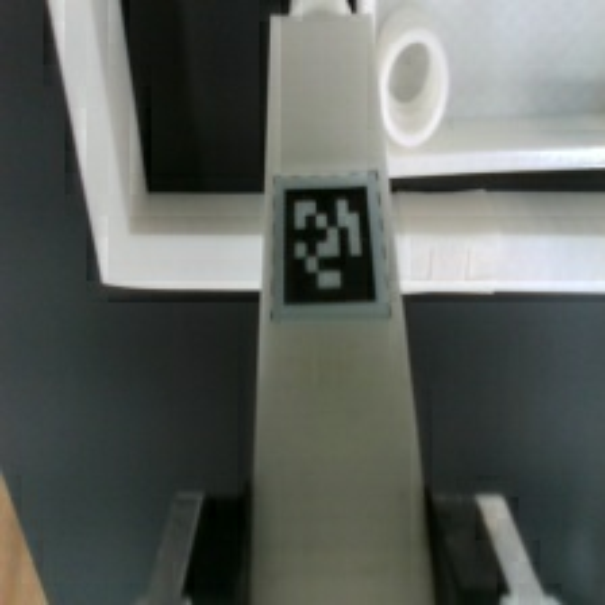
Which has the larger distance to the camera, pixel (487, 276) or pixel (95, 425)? pixel (95, 425)
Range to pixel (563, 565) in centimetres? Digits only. 35.6
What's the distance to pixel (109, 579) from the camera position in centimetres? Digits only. 38.5
